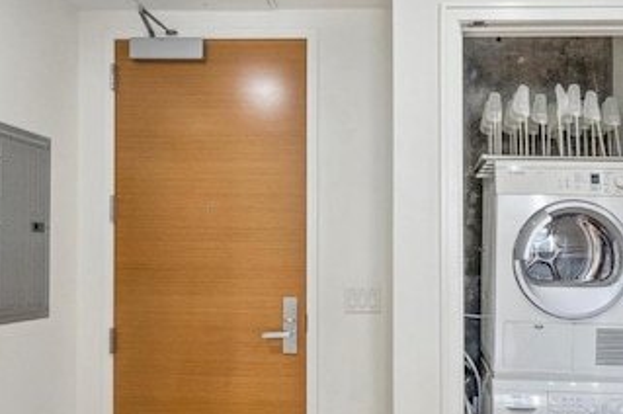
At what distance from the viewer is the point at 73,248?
3.01 m

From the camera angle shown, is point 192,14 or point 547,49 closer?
point 547,49

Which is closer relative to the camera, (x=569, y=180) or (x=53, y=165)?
(x=569, y=180)

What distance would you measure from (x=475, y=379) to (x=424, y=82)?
1282 mm

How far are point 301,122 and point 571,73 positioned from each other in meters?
1.28

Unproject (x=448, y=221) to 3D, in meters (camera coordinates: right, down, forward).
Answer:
(0.50, 0.05, 2.06)

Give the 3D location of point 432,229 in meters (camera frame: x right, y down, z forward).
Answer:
(0.45, 0.08, 2.07)

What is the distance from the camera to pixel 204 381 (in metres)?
2.84

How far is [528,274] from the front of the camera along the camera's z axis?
2158mm

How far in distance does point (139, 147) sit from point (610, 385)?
7.93 ft

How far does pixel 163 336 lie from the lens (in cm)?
291

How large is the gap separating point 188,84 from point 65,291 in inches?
45.3

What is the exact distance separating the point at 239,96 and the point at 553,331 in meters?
1.85

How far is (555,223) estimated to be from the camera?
2.23m

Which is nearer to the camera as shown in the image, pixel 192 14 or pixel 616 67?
pixel 616 67

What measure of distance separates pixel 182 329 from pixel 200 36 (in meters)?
1.43

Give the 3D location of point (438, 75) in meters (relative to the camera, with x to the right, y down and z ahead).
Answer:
(0.47, -0.47, 2.14)

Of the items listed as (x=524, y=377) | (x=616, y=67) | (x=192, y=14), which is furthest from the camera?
(x=192, y=14)

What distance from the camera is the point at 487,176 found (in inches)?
94.5

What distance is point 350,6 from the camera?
115 inches

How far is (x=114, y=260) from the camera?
301 cm

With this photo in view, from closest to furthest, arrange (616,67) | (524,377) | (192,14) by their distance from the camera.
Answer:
(524,377) < (616,67) < (192,14)

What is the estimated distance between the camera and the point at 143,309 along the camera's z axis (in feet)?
9.68
